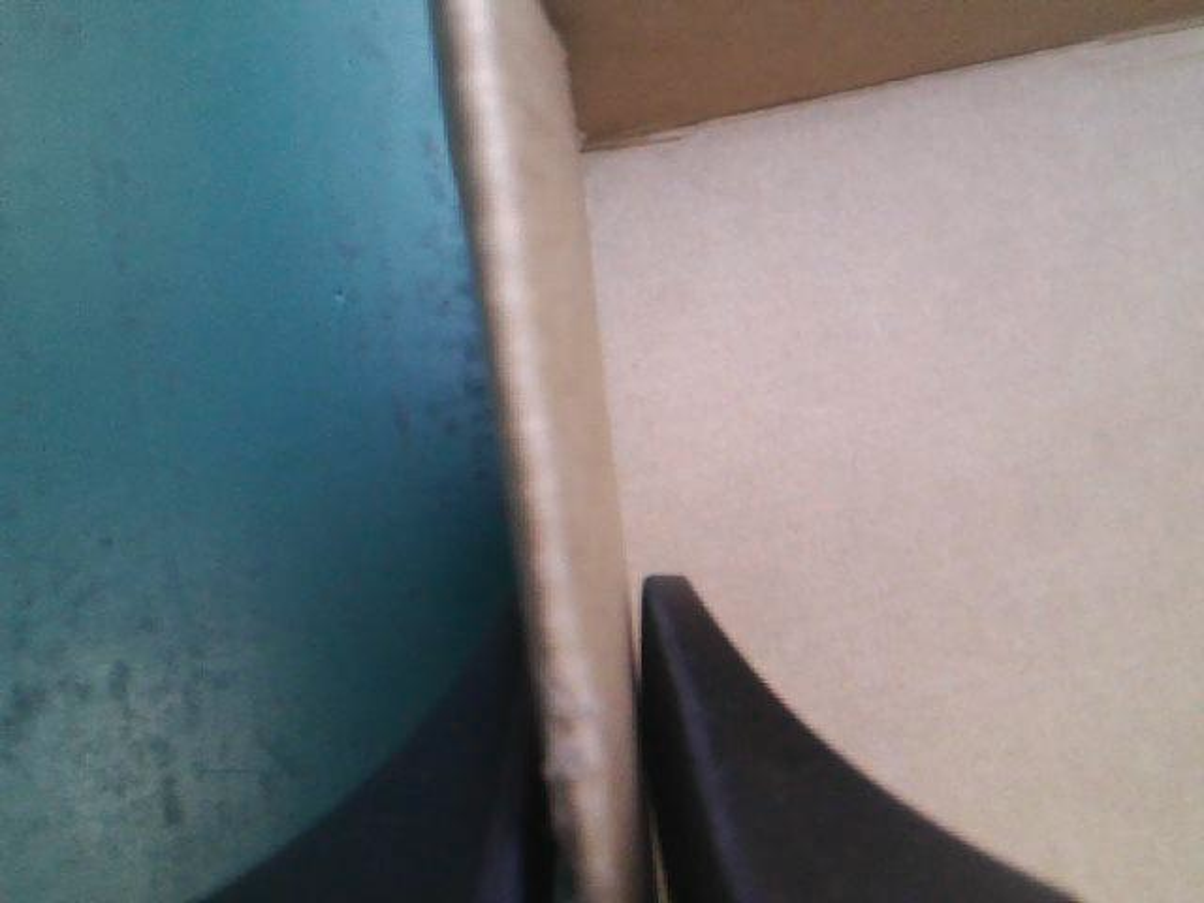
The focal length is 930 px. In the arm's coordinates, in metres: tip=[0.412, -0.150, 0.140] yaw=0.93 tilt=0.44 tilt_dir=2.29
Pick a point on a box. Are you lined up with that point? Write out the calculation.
Box: at (885, 324)
Where the gripper would land: (574, 589)
Error right in the picture: about 0.061 m
Error up in the picture: about 0.048 m
Picture right, in the arm's axes = (cos(yaw), sin(yaw)) = (cos(0.93), sin(0.93)) = (0.598, 0.802)
Picture up, in the arm's axes = (-sin(yaw), cos(yaw)) = (-0.802, 0.598)
Move = error right * picture right + error up * picture up = 0.061 * (0.598, 0.802) + 0.048 * (-0.802, 0.598) = (-0.002, 0.078) m
Goal = tip + move = (0.412, -0.150) + (-0.002, 0.078) = (0.410, -0.072) m
Distance to move = sqrt((-0.002)^2 + 0.078^2) = 0.078 m
Lined up (within 0.02 m)? 0.078 >= 0.02, so no
